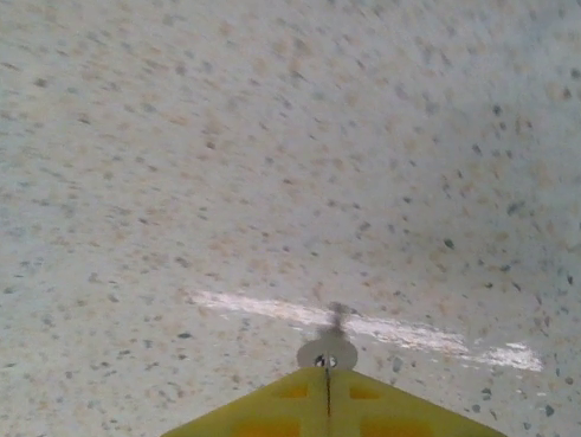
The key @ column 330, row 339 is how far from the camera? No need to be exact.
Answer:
As far as I can tell, the key @ column 330, row 339 is 0.16 m from the camera.
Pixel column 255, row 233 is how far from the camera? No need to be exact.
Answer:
As far as I can tell, pixel column 255, row 233 is 0.16 m from the camera.
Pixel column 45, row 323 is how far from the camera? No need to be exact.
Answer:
As far as I can tell, pixel column 45, row 323 is 0.20 m from the camera.
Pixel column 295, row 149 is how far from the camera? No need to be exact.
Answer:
As far as I can tell, pixel column 295, row 149 is 0.15 m from the camera.
